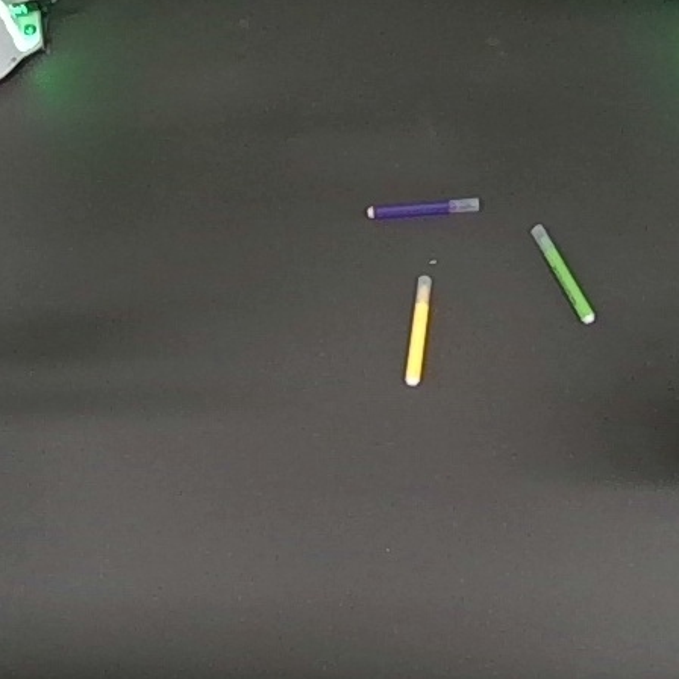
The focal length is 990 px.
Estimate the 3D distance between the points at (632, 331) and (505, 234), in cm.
18.6
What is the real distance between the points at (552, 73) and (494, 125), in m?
0.105
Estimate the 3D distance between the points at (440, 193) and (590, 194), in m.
0.178
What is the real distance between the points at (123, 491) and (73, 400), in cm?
12.4
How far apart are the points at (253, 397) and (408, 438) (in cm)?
17.9
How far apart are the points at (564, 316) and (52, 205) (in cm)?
62.9
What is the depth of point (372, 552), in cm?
104.3
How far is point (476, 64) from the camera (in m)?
1.240
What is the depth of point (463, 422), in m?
1.088
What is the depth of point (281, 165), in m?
1.207
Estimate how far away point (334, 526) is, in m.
1.054
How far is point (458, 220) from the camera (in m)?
1.172
